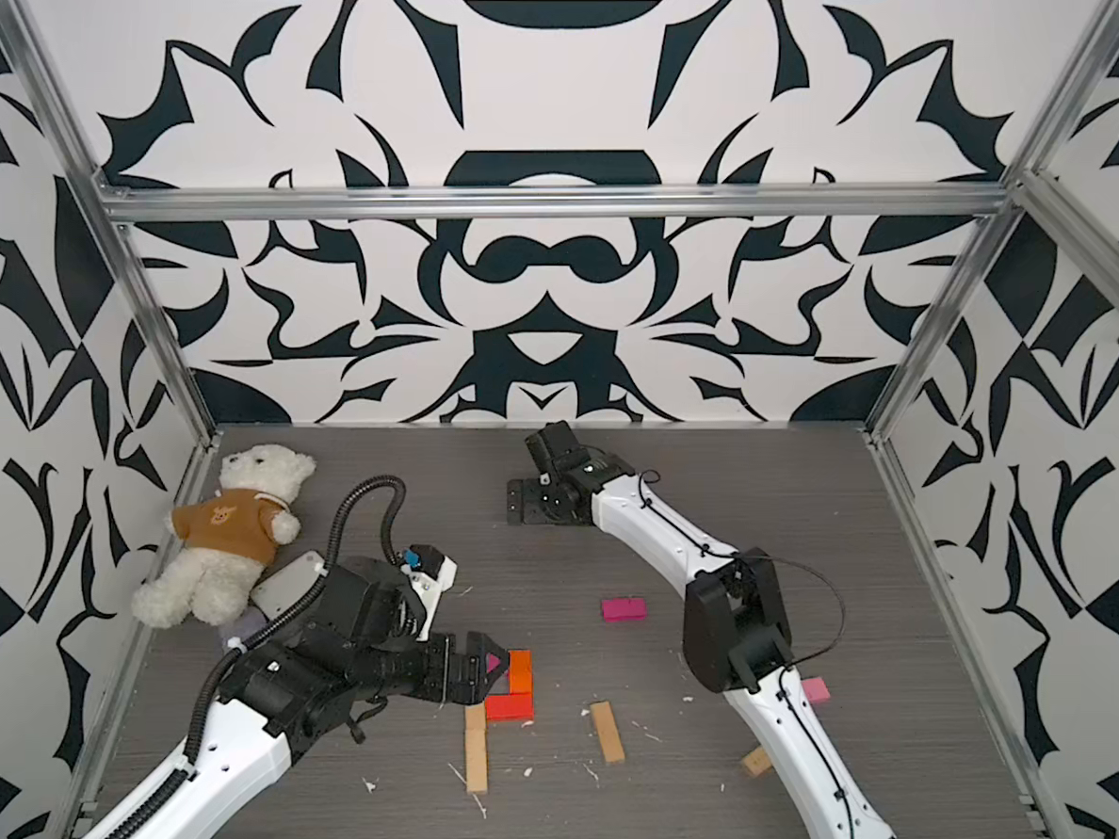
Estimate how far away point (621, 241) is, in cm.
101.6
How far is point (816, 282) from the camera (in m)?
1.07
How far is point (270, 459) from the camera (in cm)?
106.7
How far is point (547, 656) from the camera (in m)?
0.96
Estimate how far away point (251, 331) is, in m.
1.13
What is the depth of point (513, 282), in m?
1.07
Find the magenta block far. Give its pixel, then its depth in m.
(616, 608), 1.000 m
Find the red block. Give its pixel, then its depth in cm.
(515, 706), 91.3 cm
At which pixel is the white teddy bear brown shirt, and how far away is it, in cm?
(229, 537), 99.6 cm
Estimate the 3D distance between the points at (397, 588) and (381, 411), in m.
0.70
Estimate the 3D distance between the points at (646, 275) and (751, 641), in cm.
59.1
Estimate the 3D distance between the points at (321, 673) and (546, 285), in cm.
72.4
